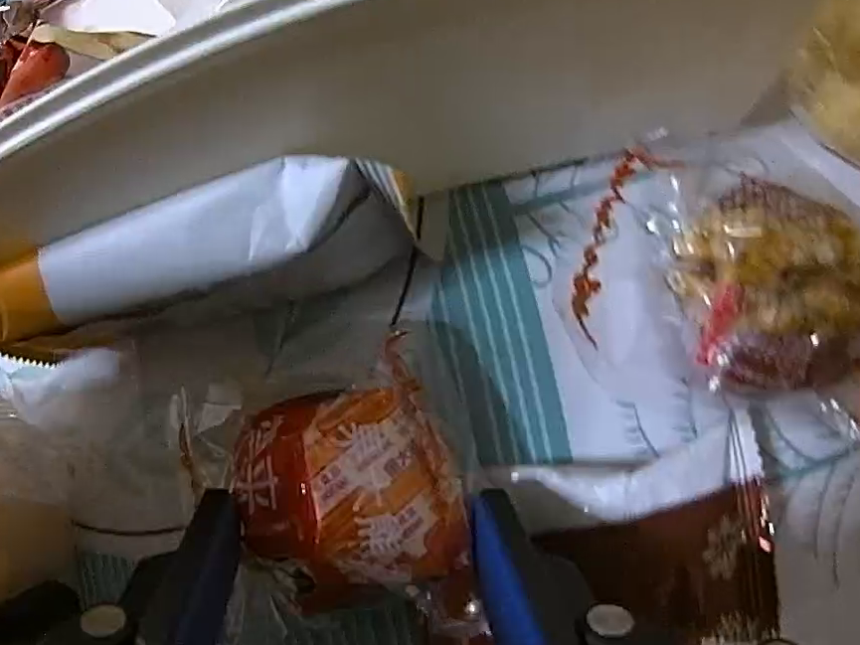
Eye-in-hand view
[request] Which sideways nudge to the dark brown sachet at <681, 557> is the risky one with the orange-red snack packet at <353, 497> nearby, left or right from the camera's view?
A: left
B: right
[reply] A
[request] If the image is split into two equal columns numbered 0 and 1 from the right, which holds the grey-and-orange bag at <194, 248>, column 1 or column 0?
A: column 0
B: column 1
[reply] B
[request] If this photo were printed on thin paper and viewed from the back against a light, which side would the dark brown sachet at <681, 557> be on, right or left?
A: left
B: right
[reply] A
